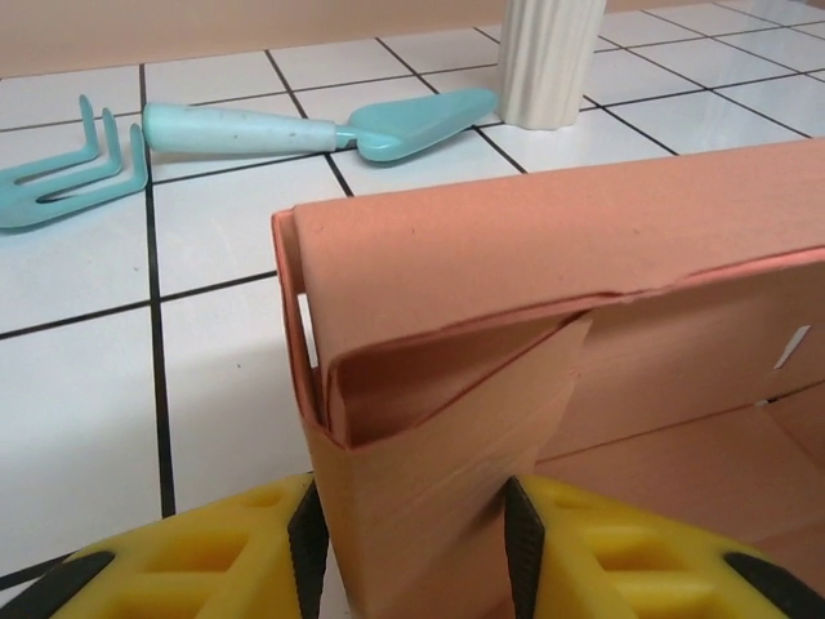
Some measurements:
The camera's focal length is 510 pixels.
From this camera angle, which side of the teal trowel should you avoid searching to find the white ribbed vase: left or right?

left

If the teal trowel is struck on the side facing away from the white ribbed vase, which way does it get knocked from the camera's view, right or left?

right

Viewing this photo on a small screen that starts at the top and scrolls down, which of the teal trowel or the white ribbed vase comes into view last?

the teal trowel

